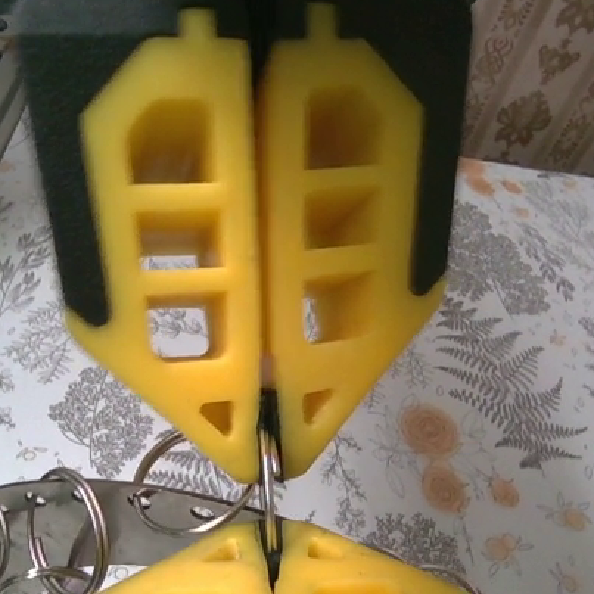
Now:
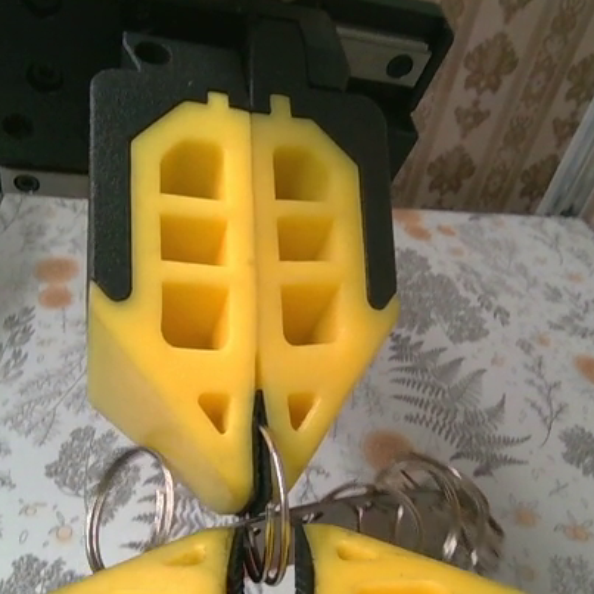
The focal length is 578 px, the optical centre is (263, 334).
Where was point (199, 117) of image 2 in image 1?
moved
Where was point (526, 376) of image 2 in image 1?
[587, 360]
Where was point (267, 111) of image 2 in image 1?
moved
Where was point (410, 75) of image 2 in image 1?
moved
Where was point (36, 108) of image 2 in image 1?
moved
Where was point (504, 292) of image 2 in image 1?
[570, 263]
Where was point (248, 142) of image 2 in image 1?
moved
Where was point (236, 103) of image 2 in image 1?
moved
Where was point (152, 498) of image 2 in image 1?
[164, 455]
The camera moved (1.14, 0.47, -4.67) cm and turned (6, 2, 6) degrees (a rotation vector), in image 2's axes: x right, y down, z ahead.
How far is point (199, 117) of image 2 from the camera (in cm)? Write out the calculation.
In image 1: it moved, so can't triangulate
Estimated depth ≈ 9.6 cm
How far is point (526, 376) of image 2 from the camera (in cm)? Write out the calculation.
In image 1: (587, 360)
Lens distortion: small
With the camera's turn undone = (587, 360) rotated by (-6, -2, -6) degrees = (567, 387)
Shift in x = 567 - 526 = 41 px
Pixels from centre = 567 - 263 = 304 px
Depth = (focal length × move right - pixels from centre × move ahead) / shift = (578 × 1.14 - 304 × (-4.67)) / 41 = (658.92 - (-1419.68)) / 41 = 2078.6 / 41 = 50.7 cm
